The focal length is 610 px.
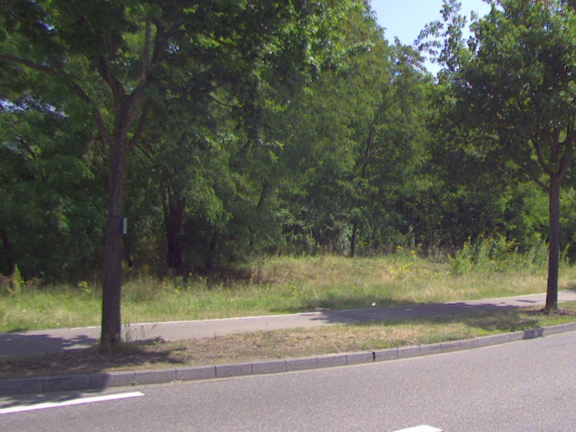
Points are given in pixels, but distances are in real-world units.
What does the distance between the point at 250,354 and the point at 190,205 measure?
9320 millimetres

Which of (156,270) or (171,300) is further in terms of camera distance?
(156,270)

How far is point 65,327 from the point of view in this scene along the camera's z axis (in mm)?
11702

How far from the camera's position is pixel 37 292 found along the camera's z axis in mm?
15843

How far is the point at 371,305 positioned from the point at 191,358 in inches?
296

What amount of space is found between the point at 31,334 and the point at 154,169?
867 cm

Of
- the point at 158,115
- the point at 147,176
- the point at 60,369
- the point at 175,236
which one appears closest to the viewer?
the point at 60,369

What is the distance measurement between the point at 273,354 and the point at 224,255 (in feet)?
38.8

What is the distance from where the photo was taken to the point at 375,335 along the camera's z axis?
33.2ft

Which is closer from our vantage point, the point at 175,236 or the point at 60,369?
the point at 60,369

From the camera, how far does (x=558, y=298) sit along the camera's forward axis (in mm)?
17630

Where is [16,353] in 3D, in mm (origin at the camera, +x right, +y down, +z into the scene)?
(-3904, 1957, 9540)

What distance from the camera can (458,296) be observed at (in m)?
18.1

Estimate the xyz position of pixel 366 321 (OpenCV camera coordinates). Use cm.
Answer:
(160, 206, 1222)

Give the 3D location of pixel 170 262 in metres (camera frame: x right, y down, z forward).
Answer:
(-3.82, 1.53, 21.18)

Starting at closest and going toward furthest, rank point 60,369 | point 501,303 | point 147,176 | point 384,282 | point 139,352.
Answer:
point 60,369 → point 139,352 → point 501,303 → point 147,176 → point 384,282

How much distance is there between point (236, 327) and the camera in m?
11.7

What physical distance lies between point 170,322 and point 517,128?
8.39 meters

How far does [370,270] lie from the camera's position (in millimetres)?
22989

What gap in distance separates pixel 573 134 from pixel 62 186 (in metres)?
13.6

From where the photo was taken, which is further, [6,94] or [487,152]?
[487,152]

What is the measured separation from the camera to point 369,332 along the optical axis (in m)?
10.5

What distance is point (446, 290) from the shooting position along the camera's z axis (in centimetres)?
1872
